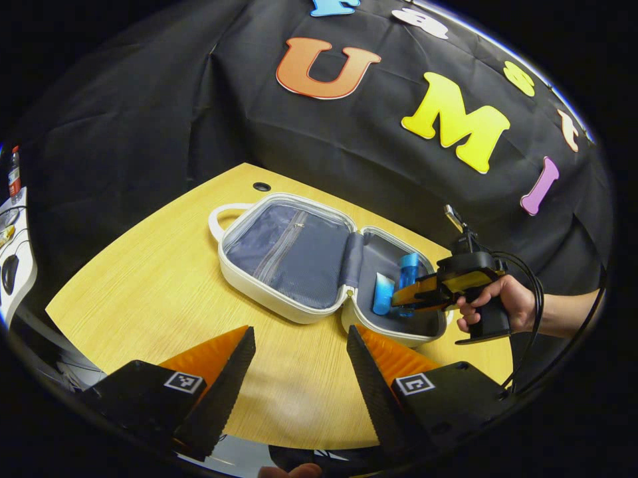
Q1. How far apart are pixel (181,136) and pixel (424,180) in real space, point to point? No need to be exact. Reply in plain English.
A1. Roughly 82 centimetres.

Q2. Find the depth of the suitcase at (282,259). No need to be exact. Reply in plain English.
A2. It's about 33 centimetres away.

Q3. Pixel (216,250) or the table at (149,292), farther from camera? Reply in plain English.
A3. I'd go with pixel (216,250).

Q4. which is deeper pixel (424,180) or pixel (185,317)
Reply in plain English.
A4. Farther: pixel (424,180)

